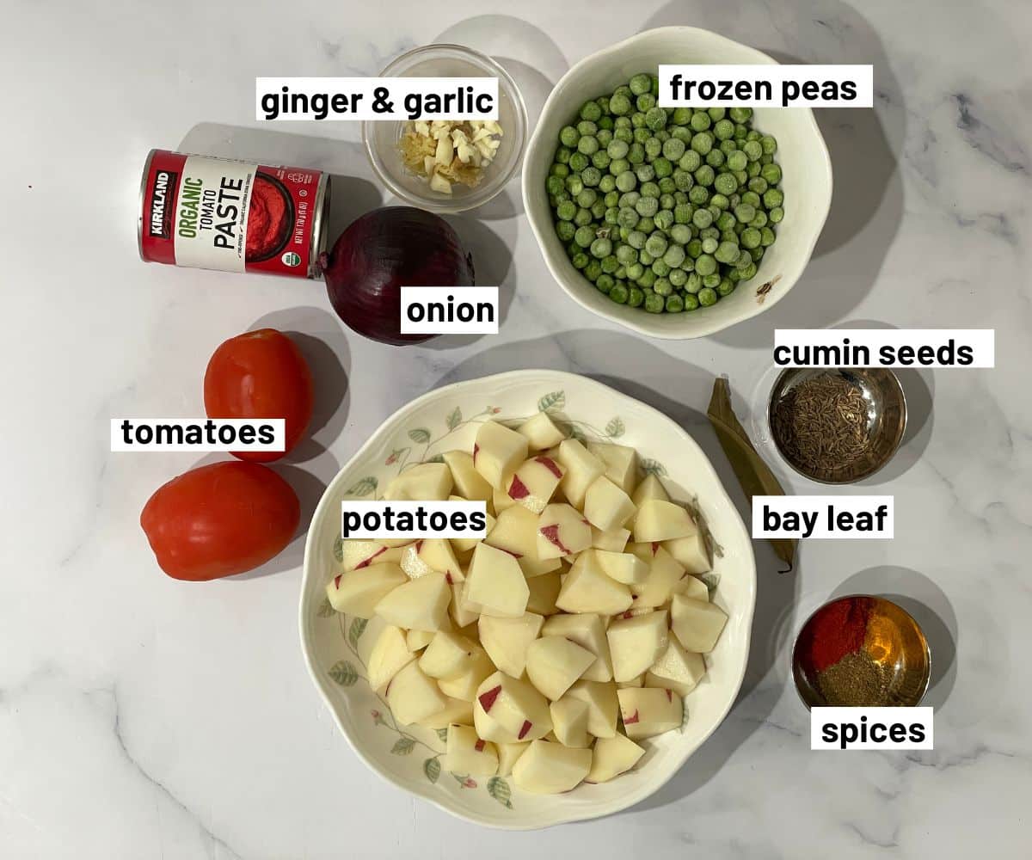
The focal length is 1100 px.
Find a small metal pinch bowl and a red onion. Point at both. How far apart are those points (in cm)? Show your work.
Small metal pinch bowl: pixel (875, 648), depth ≈ 54.3 cm
Red onion: pixel (391, 268), depth ≈ 49.7 cm
Gap across the image ≈ 29.6 cm
Depth gap = 54.3 - 49.7 = 4.6 cm
Total distance = √(gap across the image² + depth gap²) = √(29.6² + 4.6²) = 30.0 cm
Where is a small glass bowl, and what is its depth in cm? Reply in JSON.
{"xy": [393, 129], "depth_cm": 54.0}
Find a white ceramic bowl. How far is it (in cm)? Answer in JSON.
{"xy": [356, 637], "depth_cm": 53.0}
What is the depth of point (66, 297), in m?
0.56
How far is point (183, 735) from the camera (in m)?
0.56
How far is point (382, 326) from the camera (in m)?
0.51
